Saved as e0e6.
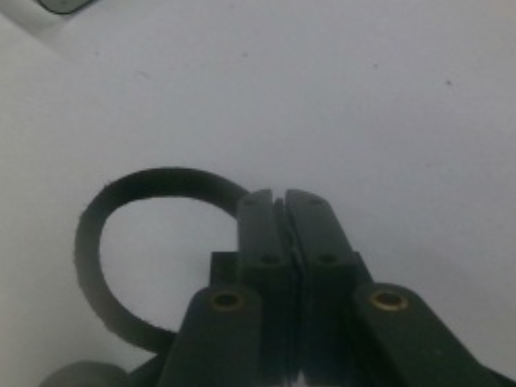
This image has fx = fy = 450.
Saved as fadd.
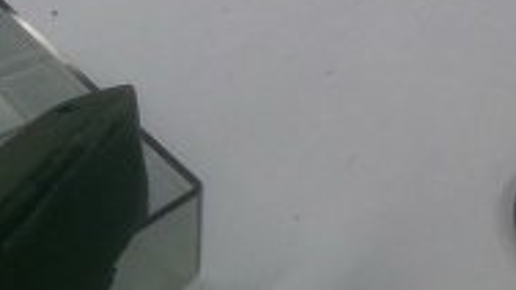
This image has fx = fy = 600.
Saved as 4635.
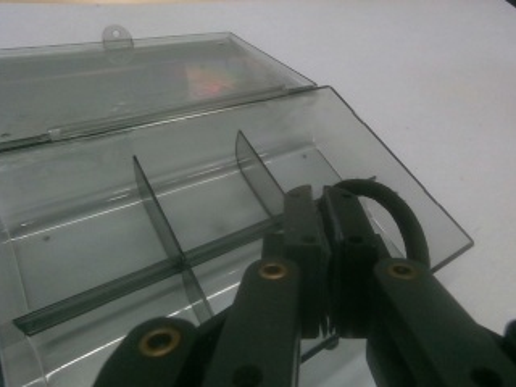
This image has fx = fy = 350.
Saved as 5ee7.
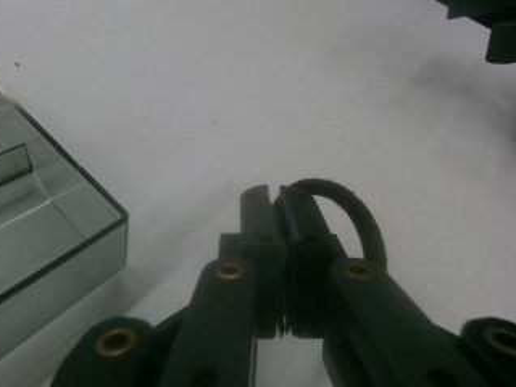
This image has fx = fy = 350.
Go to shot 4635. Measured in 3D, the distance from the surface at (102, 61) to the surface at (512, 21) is 55.1 cm.
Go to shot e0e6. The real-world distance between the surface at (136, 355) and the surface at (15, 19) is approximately 20.3 cm.
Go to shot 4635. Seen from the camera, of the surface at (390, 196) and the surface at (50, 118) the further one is the surface at (50, 118).
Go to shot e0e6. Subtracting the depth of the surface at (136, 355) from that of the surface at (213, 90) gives 7.6 cm.
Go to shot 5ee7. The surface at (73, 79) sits 19.3 cm from the camera.
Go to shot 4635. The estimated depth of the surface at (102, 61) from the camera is 24.7 cm.
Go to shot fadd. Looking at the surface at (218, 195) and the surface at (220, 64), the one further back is the surface at (220, 64).
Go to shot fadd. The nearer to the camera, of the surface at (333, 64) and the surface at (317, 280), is the surface at (317, 280).
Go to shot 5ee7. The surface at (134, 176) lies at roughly 16.7 cm from the camera.
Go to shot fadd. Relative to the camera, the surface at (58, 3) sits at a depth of 25.6 cm.
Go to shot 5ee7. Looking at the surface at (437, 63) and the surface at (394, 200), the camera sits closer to the surface at (394, 200).
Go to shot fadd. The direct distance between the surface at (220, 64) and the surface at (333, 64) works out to 4.5 cm.
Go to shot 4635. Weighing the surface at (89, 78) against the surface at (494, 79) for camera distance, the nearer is the surface at (89, 78).
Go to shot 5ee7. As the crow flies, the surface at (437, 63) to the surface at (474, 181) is 15.5 cm.
